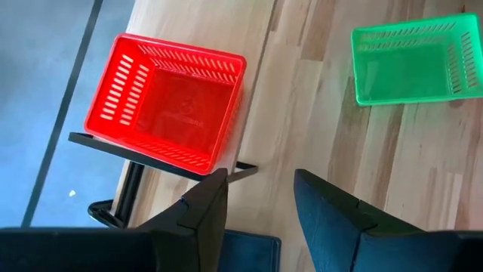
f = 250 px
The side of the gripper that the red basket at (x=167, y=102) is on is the left.
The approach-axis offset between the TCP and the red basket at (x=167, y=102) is 200 mm.
